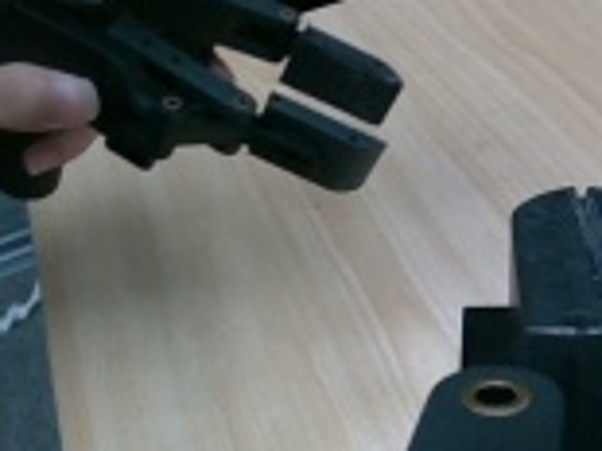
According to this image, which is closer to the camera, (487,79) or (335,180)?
(335,180)

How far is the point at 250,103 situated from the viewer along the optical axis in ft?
0.905

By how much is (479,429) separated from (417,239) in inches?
11.38

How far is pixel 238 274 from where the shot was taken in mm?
362

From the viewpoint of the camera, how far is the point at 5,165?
33.4cm

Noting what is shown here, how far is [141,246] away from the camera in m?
0.388

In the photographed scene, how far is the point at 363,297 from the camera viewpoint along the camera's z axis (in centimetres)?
33.6

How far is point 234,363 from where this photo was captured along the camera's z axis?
0.329 m

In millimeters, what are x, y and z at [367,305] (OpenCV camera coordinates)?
(26, 31, 333)

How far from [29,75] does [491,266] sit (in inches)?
6.88

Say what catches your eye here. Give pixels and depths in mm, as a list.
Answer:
- table (534,87): 407 mm

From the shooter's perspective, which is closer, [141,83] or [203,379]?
[141,83]

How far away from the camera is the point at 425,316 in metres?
0.321

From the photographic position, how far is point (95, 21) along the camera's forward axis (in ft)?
0.895

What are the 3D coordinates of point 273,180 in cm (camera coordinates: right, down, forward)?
(-1.1, -2.1, 40.1)

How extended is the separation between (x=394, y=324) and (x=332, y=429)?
4.8cm

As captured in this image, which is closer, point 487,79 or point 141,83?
point 141,83

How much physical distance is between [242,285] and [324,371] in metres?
0.060
